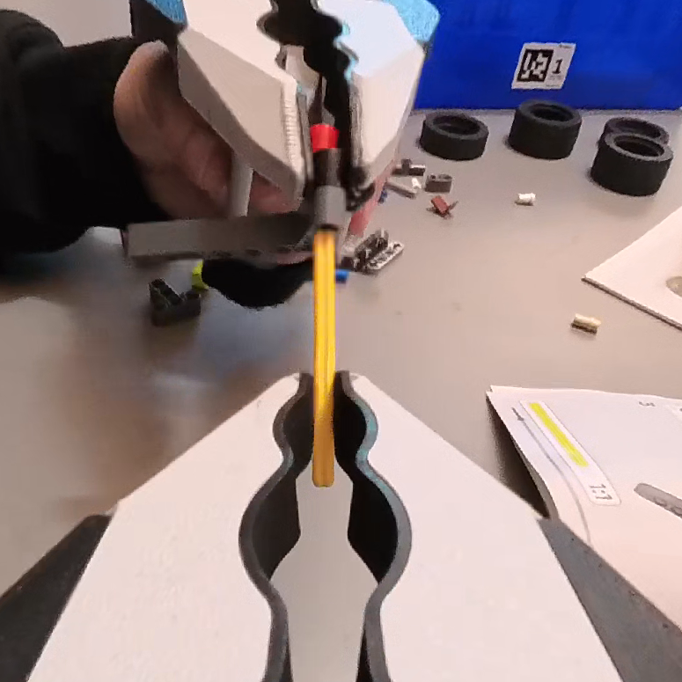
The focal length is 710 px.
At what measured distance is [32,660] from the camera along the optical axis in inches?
2.72

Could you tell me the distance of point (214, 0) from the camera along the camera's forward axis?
0.695ft

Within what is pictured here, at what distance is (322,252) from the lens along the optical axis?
154 mm

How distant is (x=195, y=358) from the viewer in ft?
0.96

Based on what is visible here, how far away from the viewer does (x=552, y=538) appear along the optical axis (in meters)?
0.09

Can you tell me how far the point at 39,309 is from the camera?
0.31m

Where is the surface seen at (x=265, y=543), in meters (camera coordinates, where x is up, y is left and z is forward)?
(-0.030, 0.011, 0.098)

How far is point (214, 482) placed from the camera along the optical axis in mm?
98

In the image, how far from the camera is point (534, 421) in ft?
0.89

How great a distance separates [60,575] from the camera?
81 millimetres
